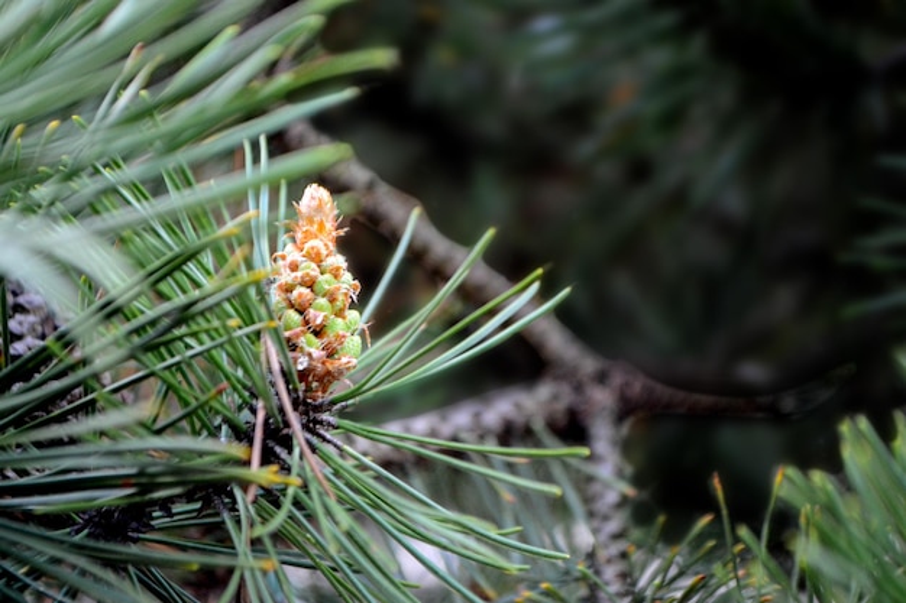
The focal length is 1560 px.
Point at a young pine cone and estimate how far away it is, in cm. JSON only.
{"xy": [317, 297], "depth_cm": 25.3}
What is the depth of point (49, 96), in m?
0.22
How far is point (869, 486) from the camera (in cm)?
26.6
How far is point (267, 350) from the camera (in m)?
0.24
